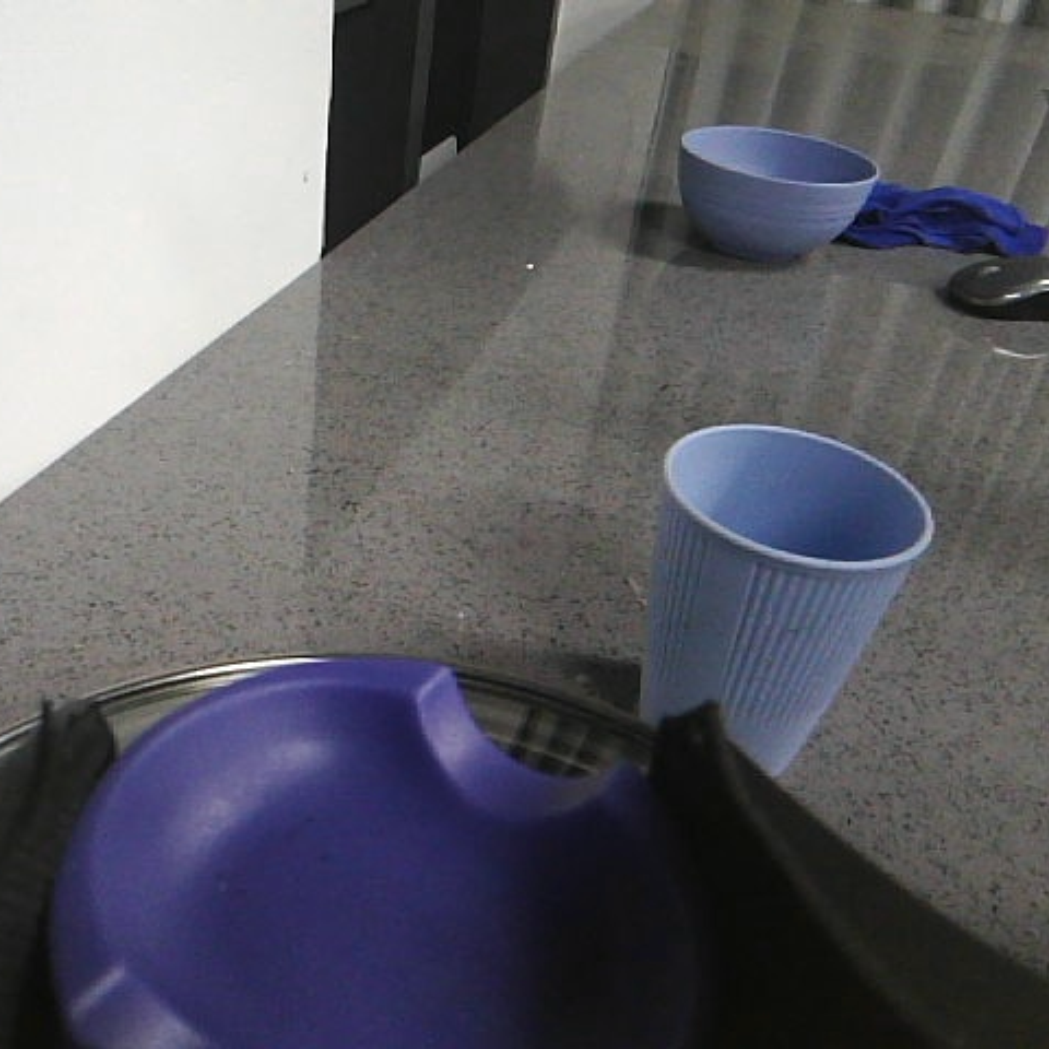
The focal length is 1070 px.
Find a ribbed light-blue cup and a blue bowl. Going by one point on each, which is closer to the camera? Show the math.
Ribbed light-blue cup: pixel (783, 578), depth ≈ 31.0 cm
Blue bowl: pixel (774, 191), depth ≈ 75.2 cm
Depths: 31.0 < 75.2
Closer: ribbed light-blue cup
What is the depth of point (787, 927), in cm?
7.6
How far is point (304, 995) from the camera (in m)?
0.084
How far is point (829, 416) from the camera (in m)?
0.614
